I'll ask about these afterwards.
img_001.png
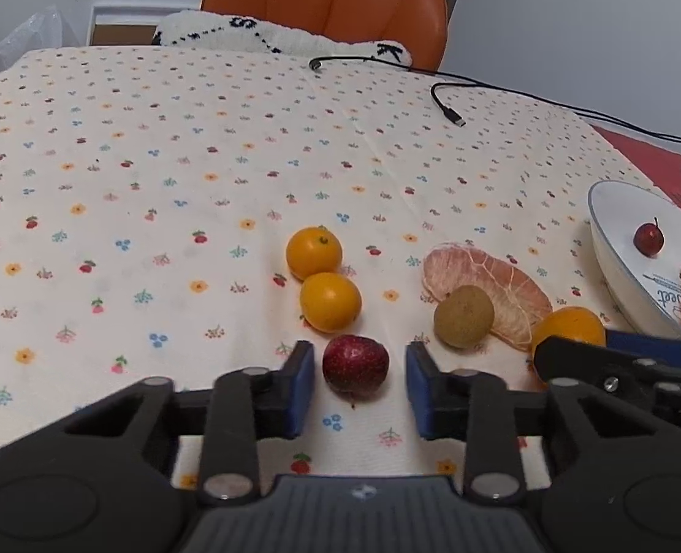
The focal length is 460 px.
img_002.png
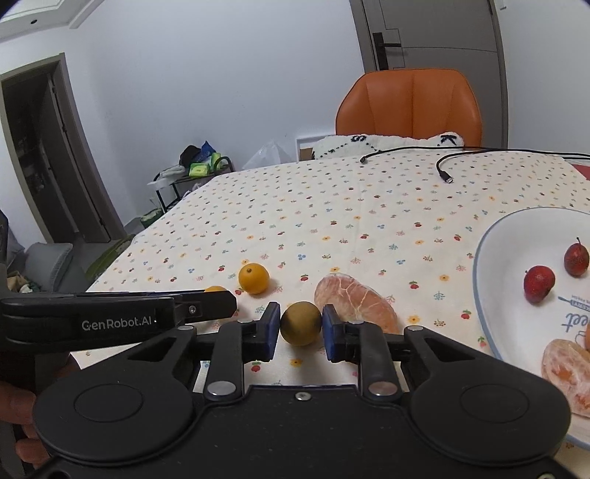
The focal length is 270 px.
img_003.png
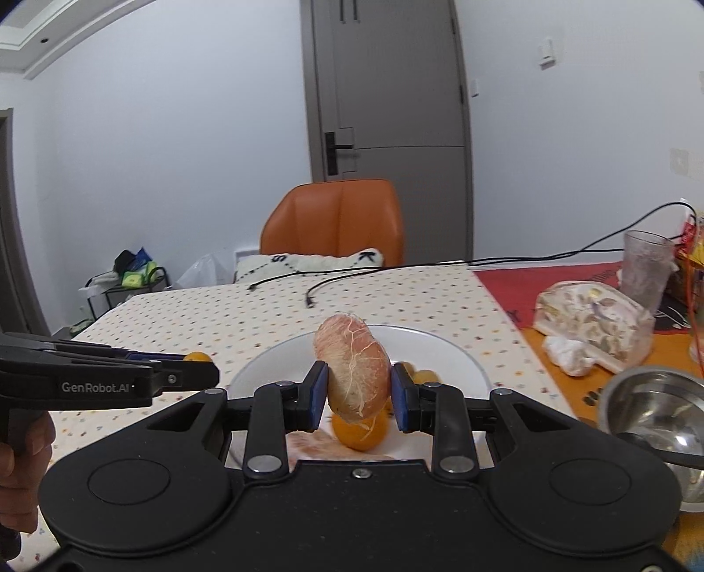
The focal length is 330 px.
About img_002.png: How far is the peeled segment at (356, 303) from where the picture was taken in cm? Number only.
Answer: 16.8
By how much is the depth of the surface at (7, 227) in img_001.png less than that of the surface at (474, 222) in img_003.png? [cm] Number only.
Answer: 160.4
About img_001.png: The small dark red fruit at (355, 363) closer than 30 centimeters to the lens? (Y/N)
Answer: Y
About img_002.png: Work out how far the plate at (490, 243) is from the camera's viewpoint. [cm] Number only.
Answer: 15.5
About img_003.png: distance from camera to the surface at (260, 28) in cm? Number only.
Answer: 135.7
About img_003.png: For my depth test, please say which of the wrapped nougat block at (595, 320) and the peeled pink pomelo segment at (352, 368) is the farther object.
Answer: wrapped nougat block
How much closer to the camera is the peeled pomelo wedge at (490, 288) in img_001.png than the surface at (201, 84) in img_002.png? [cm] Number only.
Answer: 137.3
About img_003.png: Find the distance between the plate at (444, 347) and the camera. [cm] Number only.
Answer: 28.8
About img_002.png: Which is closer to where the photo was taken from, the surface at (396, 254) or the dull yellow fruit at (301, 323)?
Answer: dull yellow fruit at (301, 323)
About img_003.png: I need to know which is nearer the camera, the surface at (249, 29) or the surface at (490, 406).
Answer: surface at (490, 406)
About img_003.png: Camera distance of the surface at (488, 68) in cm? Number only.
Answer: 121.8
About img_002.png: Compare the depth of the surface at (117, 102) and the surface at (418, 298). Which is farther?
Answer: surface at (117, 102)
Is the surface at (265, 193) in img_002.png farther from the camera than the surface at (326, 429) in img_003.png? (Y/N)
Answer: Y
